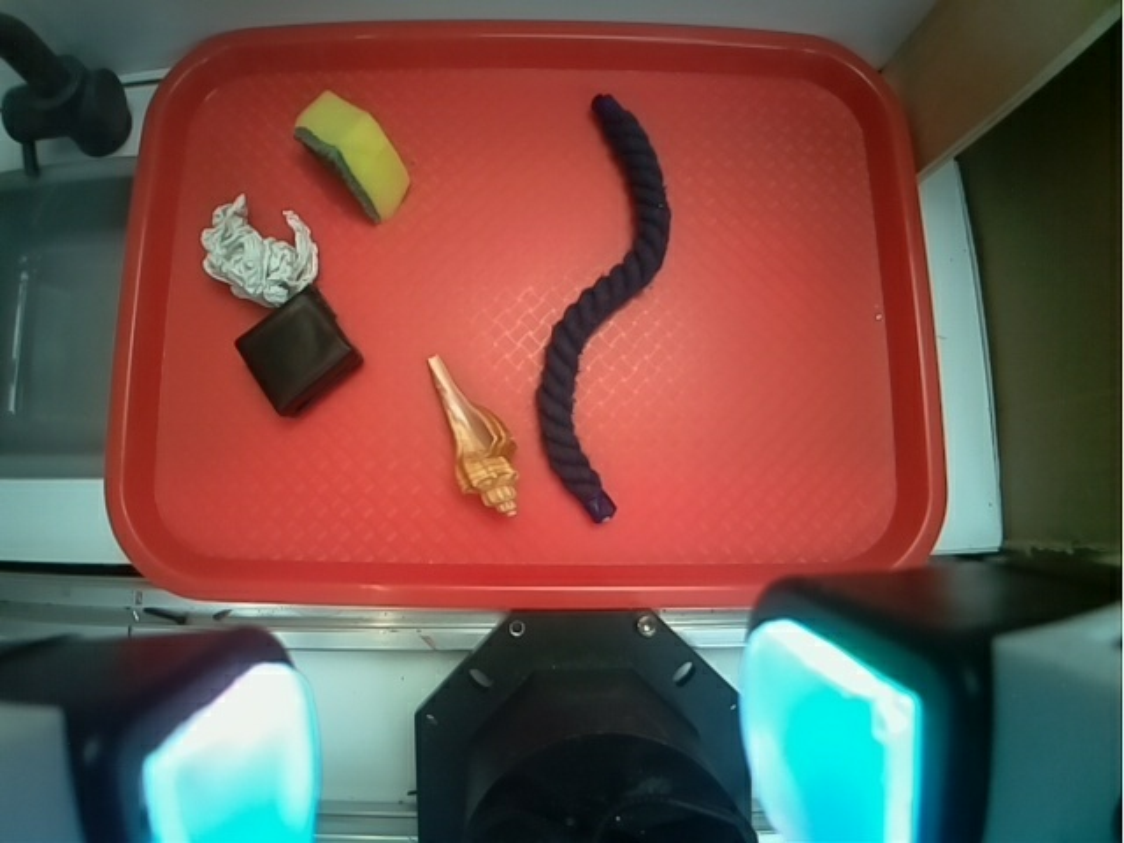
Q: The green sponge — how wide is it in reality, in inches?
A: 1.2
Q: what length is the green sponge
[inches]
A: 2.5
Q: Work out how far the green sponge is from the camera's viewpoint. [inches]
A: 10.3
Q: Camera-to-tray range, in inches?
A: 11.5
